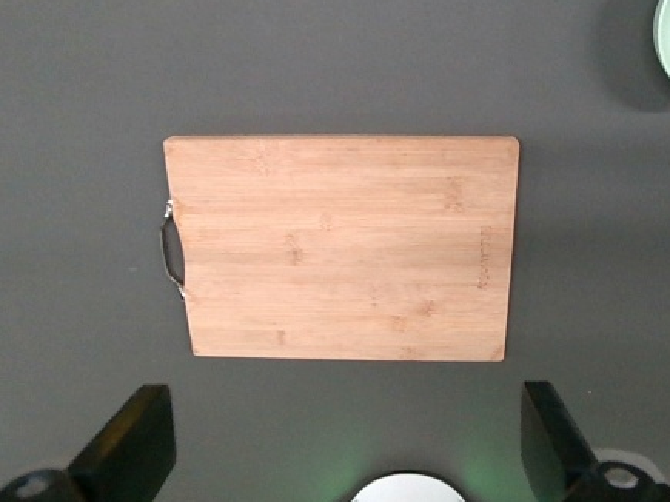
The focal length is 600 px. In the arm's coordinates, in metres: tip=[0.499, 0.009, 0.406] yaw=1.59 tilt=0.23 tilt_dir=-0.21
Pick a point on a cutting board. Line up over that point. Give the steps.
Cutting board: pixel (344, 247)
Spot straight below the gripper: (397, 126)
Error right in the image ≈ -0.053 m
Error up in the image ≈ -0.117 m
Image right, in the arm's axes = (cos(yaw), sin(yaw)) = (cos(1.59), sin(1.59)) = (-0.019, 1.000)
Image up, in the arm's axes = (-sin(yaw), cos(yaw)) = (-1.000, -0.019)
Move = error right · image right + error up · image up = -0.053 · (-0.019, 1.000) + (-0.117) · (-1.000, -0.019) = (0.118, -0.051) m
New position = tip + move = (0.499, 0.009) + (0.118, -0.051) = (0.617, -0.042) m
Distance to move = √(0.118² + (-0.051)²) = 0.129 m
Lined up already (within 0.02 m)? 0.129 ≥ 0.02, so no
